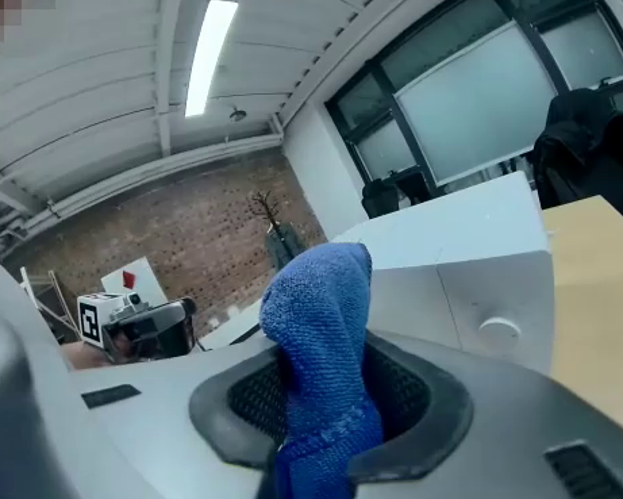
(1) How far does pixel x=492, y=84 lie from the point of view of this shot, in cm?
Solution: Looks like 119.9 cm.
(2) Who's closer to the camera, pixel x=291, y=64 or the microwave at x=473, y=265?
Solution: That would be the microwave at x=473, y=265.
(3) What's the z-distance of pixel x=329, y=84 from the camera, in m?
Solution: Pixel x=329, y=84 sits about 2.260 m away.
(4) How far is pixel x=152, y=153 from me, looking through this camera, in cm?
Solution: That's 236.0 cm.
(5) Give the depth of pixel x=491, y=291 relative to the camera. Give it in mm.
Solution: Somewhere near 144 mm.
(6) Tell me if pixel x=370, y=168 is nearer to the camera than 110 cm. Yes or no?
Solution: No
